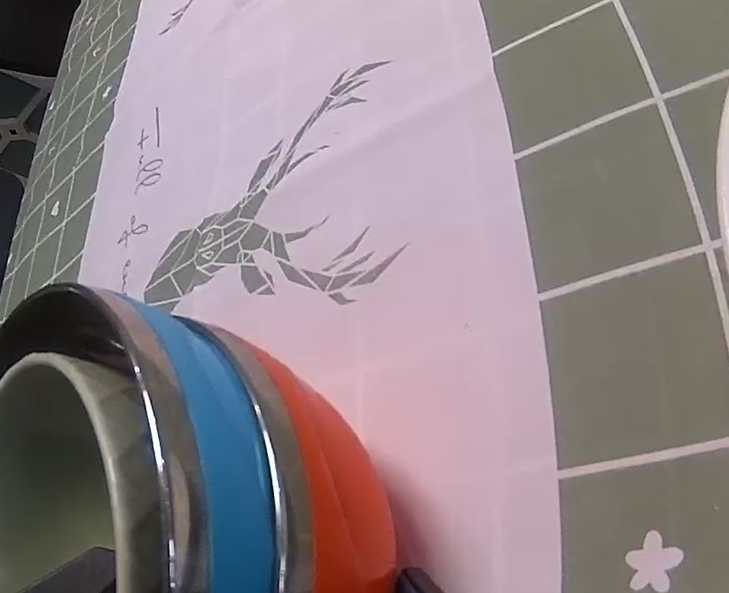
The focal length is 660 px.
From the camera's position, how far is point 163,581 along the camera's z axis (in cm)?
8.5

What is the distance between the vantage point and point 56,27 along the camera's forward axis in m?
0.736

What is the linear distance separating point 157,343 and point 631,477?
106 millimetres

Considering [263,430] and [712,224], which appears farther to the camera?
[712,224]

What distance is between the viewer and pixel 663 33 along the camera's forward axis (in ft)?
0.569

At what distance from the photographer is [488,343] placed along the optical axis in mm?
179

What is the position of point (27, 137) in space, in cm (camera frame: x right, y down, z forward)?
(-94.4, -49.9, 171.5)

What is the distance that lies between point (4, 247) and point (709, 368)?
68.9 centimetres

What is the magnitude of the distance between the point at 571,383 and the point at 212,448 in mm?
95

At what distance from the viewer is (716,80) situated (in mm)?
158

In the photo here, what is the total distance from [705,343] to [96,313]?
12.9cm

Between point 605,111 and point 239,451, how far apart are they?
0.142 meters

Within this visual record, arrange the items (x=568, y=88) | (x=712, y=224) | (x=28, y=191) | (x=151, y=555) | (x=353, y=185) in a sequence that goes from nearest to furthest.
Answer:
(x=151, y=555)
(x=712, y=224)
(x=568, y=88)
(x=353, y=185)
(x=28, y=191)

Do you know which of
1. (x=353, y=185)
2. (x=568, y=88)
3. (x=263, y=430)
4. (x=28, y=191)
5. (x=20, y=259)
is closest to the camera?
(x=263, y=430)

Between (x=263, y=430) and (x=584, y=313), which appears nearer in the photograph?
(x=263, y=430)

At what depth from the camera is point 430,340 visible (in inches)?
7.59

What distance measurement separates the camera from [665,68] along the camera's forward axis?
170 millimetres

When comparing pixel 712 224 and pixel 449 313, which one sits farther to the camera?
pixel 449 313

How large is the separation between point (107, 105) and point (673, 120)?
432mm

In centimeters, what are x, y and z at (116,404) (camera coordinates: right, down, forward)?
(-4.0, 1.7, 10.1)

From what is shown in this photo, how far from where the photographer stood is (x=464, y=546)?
0.526ft

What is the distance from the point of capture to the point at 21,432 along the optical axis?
142 millimetres

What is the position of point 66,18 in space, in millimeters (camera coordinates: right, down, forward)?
(-365, -379, 750)
